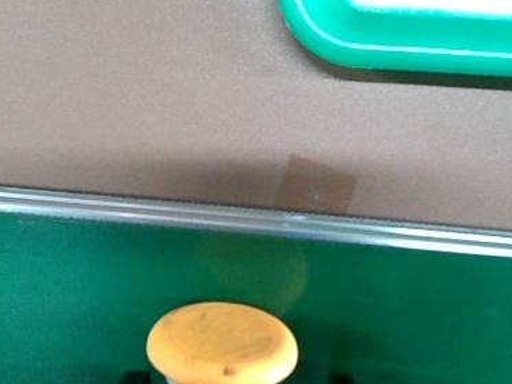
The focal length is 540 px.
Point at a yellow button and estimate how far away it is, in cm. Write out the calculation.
Pixel: (224, 351)
Endpoints: (148, 352), (297, 352)
Apparent size = 297 - 148 = 149 px
True size ~ 3.8 cm
Depth = focal length * true size / apparent size = 540 * 3.8 / 149 = 13.8 cm
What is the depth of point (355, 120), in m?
0.21
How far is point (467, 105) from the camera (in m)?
0.21
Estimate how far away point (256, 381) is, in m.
0.13
